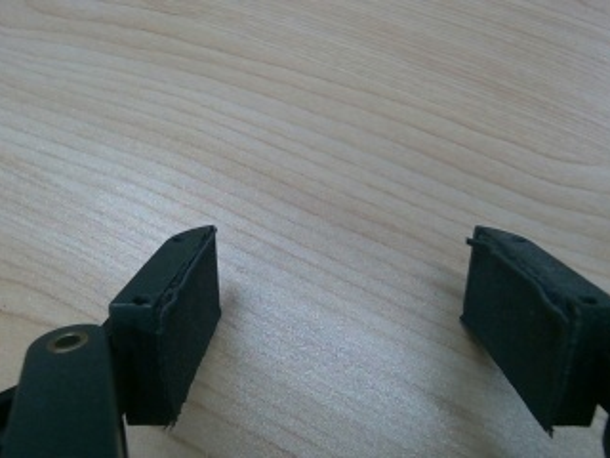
Would you say the point at column 349, row 271 sits under 0.063 metres away from the camera?
no
Give me the range from the camera to the point at column 418, row 153. Tell me briefly.
The z-distance from the camera to the point at column 418, row 153 is 0.132 metres.
Compute the depth of the point at column 296, row 275 in camera coordinates. Tell me briefly.
The camera sees the point at column 296, row 275 at a depth of 0.112 metres.
How far away from the viewer does the point at column 565, row 384 sit? Tell me briefly.
The camera sees the point at column 565, row 384 at a depth of 0.063 metres.
